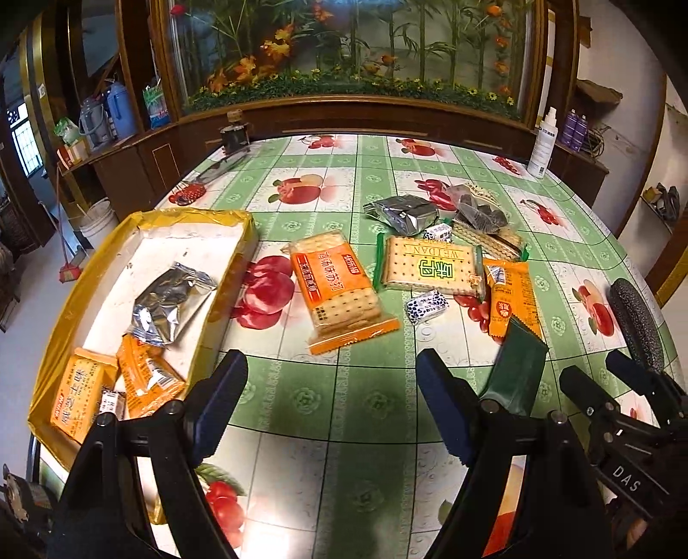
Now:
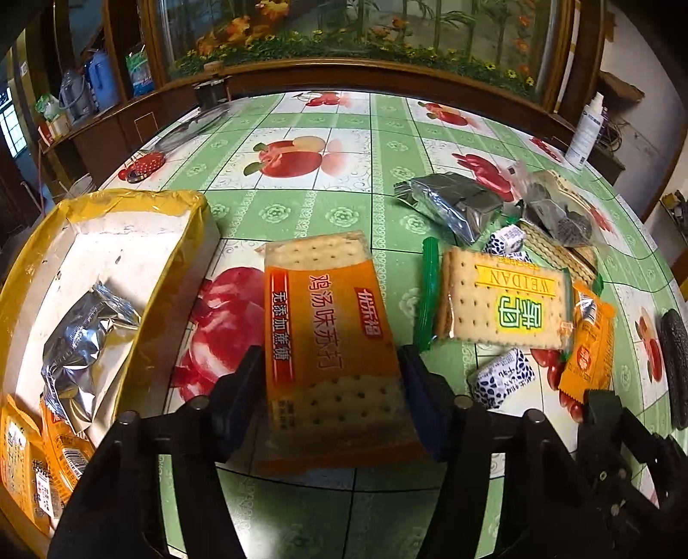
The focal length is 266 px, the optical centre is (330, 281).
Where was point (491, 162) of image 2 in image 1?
[447, 183]
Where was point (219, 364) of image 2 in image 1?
[262, 303]
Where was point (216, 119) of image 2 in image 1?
[240, 159]
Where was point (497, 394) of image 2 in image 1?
[418, 310]
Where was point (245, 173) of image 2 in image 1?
[269, 201]
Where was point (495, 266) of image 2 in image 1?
[417, 244]
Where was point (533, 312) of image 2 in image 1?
[445, 268]
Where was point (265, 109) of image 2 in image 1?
[277, 151]
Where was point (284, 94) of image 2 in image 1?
[291, 137]
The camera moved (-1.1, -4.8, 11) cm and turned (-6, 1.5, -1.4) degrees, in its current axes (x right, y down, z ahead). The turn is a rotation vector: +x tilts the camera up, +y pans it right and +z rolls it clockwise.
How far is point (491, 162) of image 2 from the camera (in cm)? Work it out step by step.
In image 1: (447, 183)
Lens distortion: too large to triangulate
Estimated depth ≈ 24.9 cm
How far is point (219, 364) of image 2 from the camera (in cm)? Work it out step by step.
In image 1: (262, 303)
Lens distortion: too large to triangulate
Estimated depth ≈ 12.1 cm
